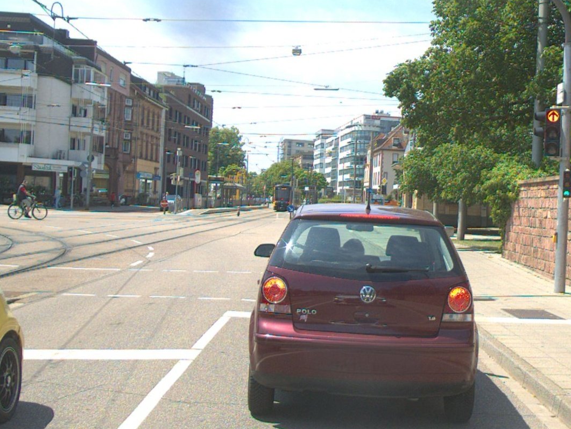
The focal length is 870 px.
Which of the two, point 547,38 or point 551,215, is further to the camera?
point 547,38

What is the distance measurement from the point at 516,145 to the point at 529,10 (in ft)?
47.3

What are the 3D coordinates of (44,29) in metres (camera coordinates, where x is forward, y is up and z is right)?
(79.18, 15.68, -21.34)

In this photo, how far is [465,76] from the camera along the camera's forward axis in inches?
1160

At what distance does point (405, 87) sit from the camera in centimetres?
2826

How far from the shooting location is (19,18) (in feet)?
248

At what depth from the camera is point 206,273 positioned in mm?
17427

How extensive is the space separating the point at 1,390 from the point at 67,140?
7374 cm

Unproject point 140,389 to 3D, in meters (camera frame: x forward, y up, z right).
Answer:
(6.90, -1.30, -1.12)

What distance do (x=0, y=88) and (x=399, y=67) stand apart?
169 feet

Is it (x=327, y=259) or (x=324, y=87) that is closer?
(x=327, y=259)

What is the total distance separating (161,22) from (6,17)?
5847cm

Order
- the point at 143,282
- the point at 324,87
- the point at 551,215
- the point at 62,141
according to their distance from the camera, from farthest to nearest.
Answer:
the point at 62,141
the point at 324,87
the point at 551,215
the point at 143,282

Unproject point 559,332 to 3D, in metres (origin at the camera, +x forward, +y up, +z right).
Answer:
(9.83, -1.30, 3.16)

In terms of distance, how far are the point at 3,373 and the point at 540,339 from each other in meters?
5.78

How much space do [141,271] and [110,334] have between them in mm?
7948

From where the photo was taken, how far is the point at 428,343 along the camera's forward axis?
5.70 metres

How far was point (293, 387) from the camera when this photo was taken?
19.2 ft

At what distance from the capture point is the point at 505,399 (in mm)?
6895

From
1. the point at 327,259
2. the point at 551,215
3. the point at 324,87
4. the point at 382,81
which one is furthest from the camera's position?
the point at 324,87

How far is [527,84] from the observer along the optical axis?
77.8 feet

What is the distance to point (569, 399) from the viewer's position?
6312 millimetres

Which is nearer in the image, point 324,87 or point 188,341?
point 188,341
